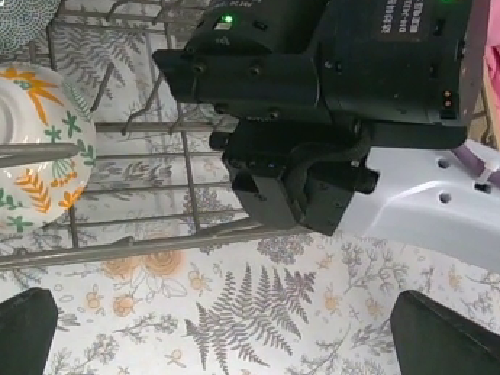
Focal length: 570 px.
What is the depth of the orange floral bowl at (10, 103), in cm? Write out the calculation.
Physical span: about 11.0 cm
Edge pixels: (3, 65), (29, 231)
Span in pixels = sqrt((29 - 3)^2 + (231 - 65)^2) = 168 px
Depth = focal length * physical span / span in pixels = 570 * 11.0 / 168 = 37.3 cm
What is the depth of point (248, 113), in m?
0.255
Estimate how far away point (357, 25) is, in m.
0.215
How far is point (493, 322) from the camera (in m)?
0.716
